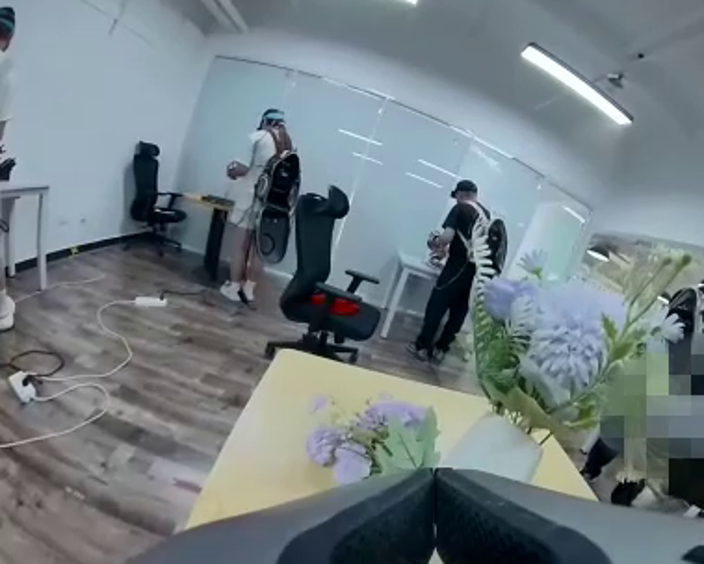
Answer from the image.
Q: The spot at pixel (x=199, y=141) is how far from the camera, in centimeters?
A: 371.0 centimeters.
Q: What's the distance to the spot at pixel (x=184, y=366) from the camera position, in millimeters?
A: 1753 millimeters.
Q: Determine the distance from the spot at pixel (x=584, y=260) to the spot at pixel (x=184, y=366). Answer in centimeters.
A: 517.4 centimeters.
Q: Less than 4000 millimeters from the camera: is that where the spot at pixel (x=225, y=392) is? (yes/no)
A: Yes.
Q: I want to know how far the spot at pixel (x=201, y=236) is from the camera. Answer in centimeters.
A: 391.4 centimeters.
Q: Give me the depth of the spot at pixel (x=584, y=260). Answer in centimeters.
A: 354.4 centimeters.
